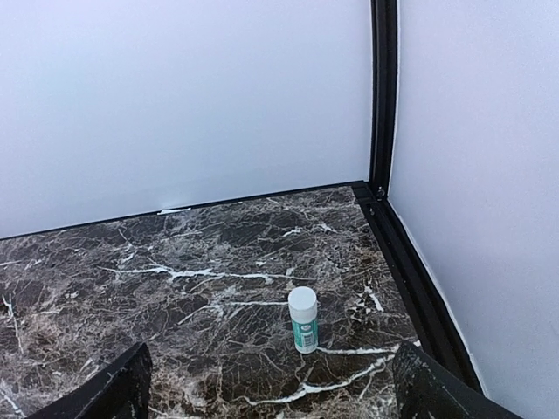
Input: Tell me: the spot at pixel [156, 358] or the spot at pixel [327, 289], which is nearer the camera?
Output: The spot at pixel [156, 358]
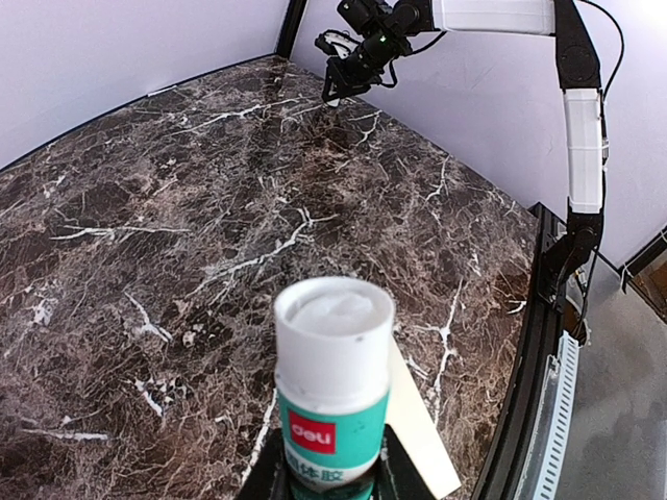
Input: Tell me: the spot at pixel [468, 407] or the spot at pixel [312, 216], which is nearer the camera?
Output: The spot at pixel [468, 407]
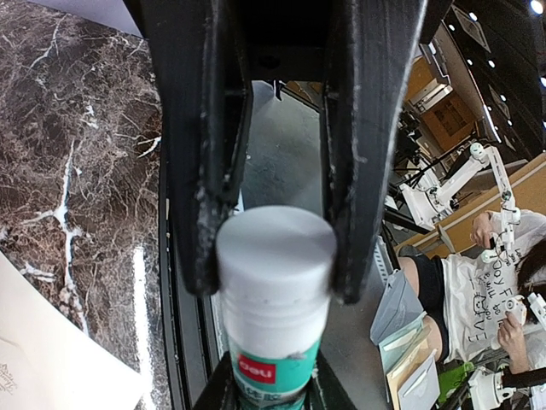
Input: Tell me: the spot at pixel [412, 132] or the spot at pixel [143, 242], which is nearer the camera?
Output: The spot at pixel [143, 242]
